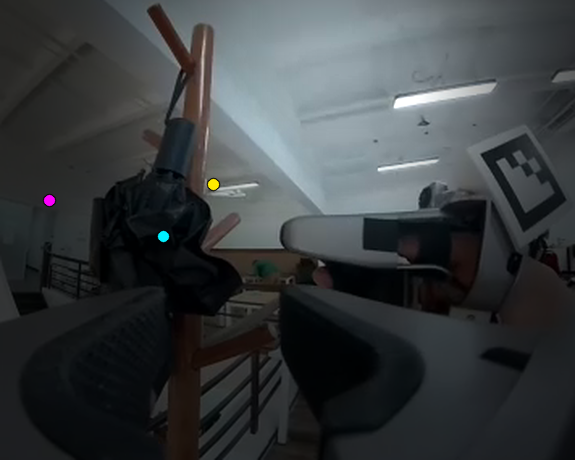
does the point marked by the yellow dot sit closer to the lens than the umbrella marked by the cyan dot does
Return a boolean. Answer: False
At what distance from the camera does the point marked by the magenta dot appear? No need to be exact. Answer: 4.5 meters.
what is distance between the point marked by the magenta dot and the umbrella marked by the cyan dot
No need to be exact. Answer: 7.4 meters.
